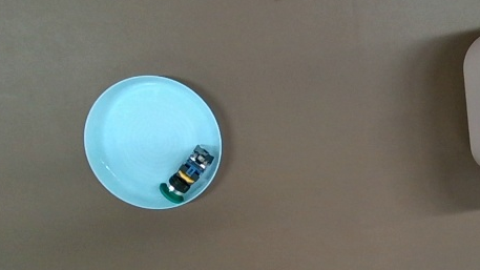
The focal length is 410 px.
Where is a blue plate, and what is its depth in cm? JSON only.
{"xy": [145, 125], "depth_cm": 56.0}
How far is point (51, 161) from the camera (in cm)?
56.9
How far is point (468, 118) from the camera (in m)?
0.546
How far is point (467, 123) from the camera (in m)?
0.573
